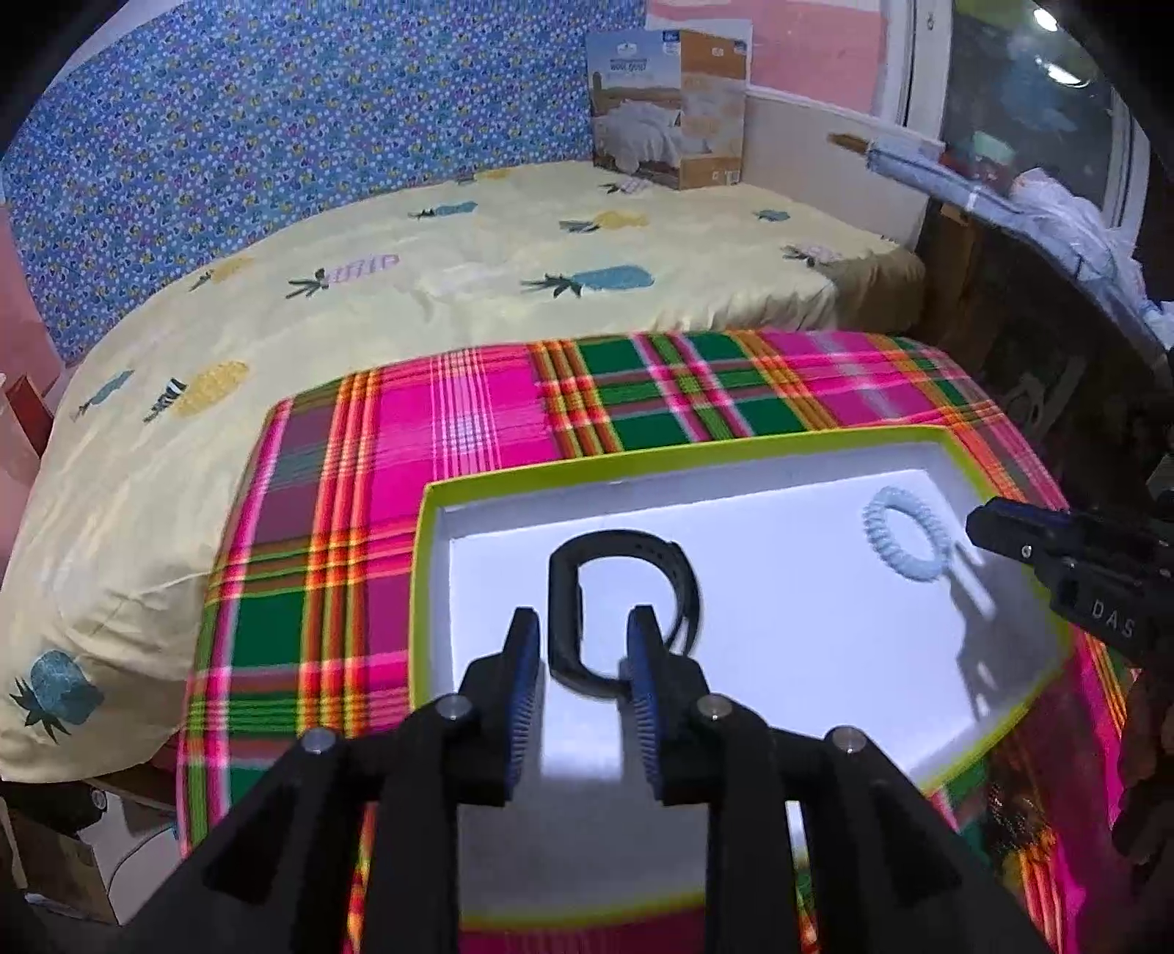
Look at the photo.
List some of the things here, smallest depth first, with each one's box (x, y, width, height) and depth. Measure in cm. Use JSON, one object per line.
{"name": "black fitness band", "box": [547, 530, 153, 169], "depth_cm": 14.7}
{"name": "plaid tablecloth", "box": [180, 331, 949, 623], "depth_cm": 15.7}
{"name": "white tray", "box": [411, 427, 658, 501], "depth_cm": 15.8}
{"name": "light blue hair tie", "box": [864, 486, 88, 96], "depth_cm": 18.0}

